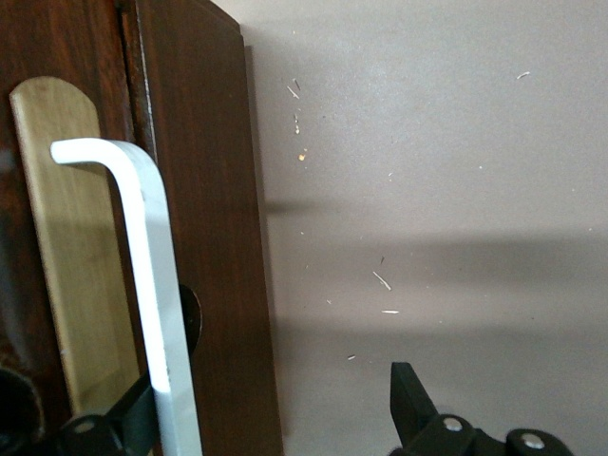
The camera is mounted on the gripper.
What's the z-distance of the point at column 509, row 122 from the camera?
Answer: The camera is 21.4 cm from the point at column 509, row 122.
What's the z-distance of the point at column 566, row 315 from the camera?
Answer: The camera is 22.3 cm from the point at column 566, row 315.
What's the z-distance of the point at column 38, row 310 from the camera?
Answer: The camera is 11.5 cm from the point at column 38, row 310.
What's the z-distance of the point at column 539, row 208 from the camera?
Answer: The camera is 21.8 cm from the point at column 539, row 208.
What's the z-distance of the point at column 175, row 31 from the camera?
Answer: The camera is 17.5 cm from the point at column 175, row 31.
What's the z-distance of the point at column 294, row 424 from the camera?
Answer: The camera is 29.6 cm from the point at column 294, row 424.
